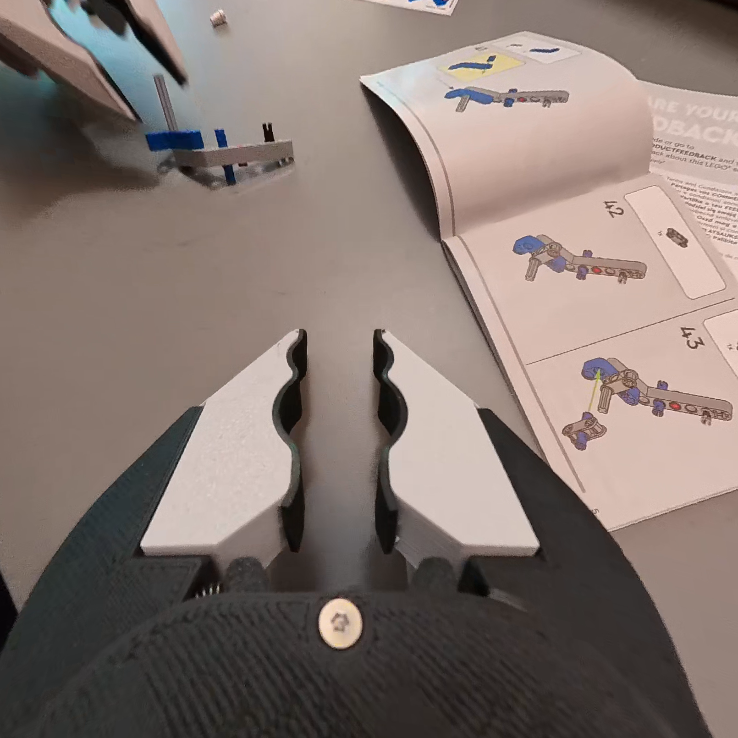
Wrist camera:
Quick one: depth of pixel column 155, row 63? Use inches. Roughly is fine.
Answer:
Looks like 9 in.
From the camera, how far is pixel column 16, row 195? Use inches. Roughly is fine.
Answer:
Pixel column 16, row 195 sits about 8 in away.
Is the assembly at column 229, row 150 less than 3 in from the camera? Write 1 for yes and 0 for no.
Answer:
0
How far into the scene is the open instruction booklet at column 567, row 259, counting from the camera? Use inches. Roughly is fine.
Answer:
The open instruction booklet at column 567, row 259 sits about 7 in away.
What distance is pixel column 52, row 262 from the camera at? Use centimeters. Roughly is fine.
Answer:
I'd say 18 cm.
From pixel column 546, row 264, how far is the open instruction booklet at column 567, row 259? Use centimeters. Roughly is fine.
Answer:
Roughly 1 cm in a straight line.
